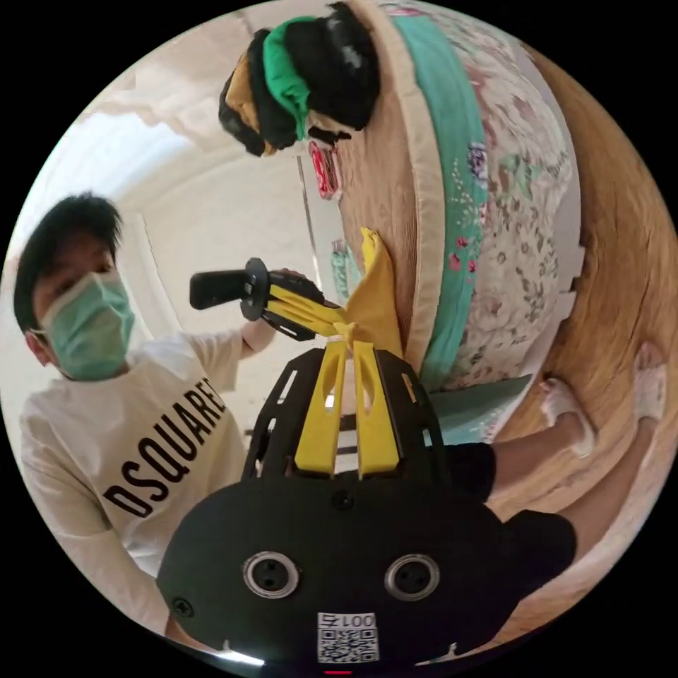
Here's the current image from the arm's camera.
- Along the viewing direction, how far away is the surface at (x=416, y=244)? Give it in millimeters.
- 317 millimeters
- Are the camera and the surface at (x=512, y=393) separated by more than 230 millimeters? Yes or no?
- Yes
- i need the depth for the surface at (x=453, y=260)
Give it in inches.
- 12.1 inches
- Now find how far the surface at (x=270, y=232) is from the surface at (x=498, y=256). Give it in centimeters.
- 260.4 centimeters
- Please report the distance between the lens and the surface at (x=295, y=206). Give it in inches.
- 81.1 inches
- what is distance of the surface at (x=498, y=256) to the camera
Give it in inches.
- 11.1 inches
